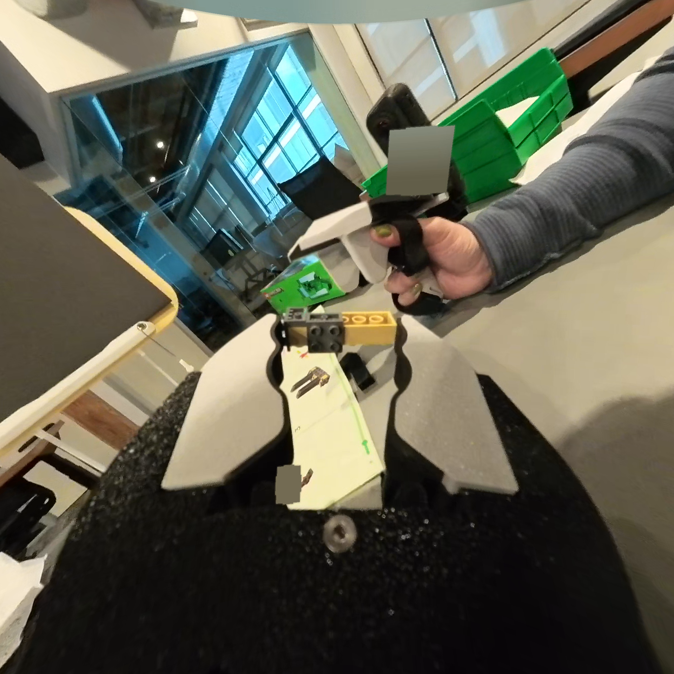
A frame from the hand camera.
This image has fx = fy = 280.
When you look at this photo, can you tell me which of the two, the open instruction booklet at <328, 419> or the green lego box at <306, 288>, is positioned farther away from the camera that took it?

The green lego box.

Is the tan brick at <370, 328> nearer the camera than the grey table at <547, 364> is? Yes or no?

Yes.

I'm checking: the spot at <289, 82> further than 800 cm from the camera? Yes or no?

No.

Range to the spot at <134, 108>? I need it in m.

~3.285 m.

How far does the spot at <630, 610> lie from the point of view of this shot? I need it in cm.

~4.5 cm.

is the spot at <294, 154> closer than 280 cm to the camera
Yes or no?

No.

